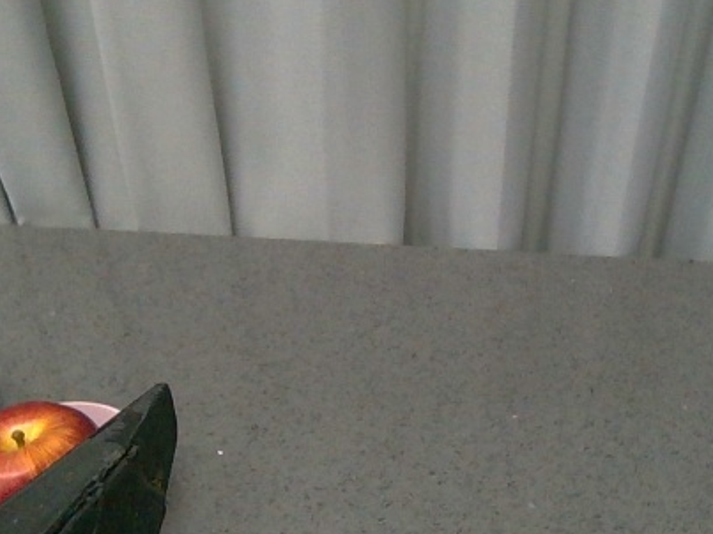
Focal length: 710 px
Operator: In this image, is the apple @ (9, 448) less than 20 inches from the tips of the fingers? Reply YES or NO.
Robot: YES.
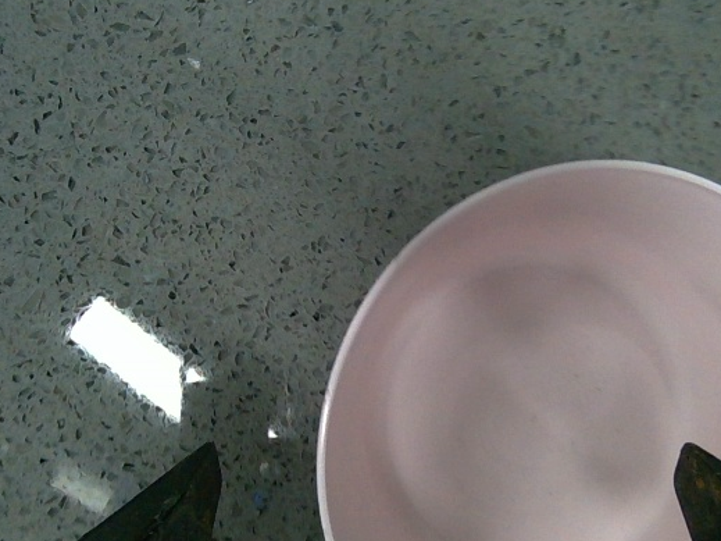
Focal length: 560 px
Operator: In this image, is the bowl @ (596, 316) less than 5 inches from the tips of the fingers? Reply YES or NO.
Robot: YES.
